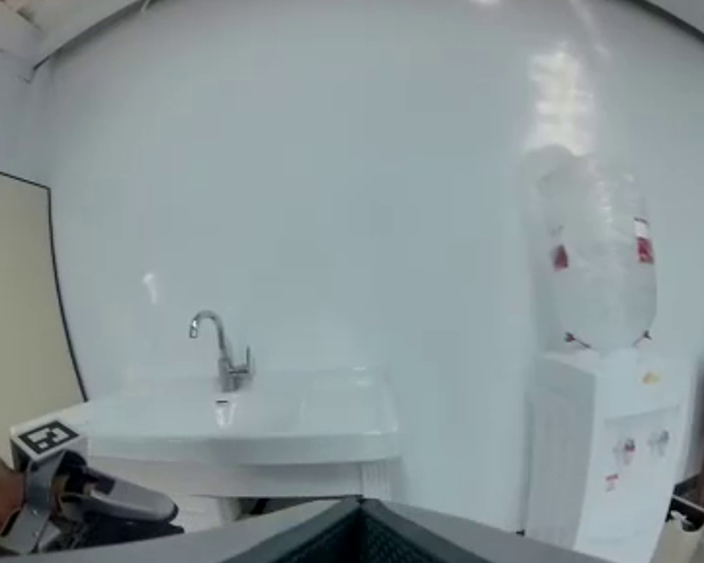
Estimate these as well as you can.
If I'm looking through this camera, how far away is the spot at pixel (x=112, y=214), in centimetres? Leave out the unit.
108.5
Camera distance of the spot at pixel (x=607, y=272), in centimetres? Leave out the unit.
54.4
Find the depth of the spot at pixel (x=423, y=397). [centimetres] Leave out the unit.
89.4
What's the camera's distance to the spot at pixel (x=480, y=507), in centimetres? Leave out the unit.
82.0
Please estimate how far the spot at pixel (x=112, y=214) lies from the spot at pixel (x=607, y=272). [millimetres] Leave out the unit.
1675
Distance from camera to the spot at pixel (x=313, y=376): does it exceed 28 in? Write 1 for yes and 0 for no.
1
